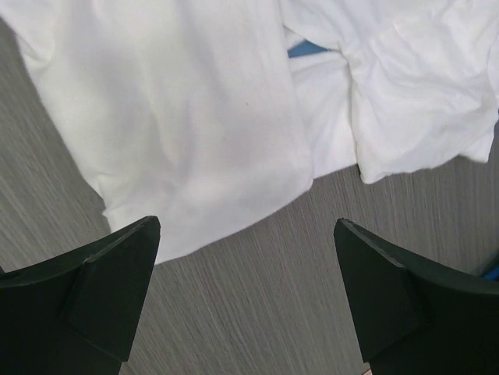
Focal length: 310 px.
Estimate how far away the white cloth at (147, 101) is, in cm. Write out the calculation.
Physical size ≈ 16.3 cm
Endpoints: (65, 141), (283, 36)
Size in pixels = √((283 − 65)² + (141 − 36)²) = 242 px
Distance = focal length × physical size / size in pixels = 310 × 16.3 / 242 = 20.9 cm
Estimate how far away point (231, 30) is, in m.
0.205
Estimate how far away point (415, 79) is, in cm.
27.6
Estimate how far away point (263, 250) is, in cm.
28.5
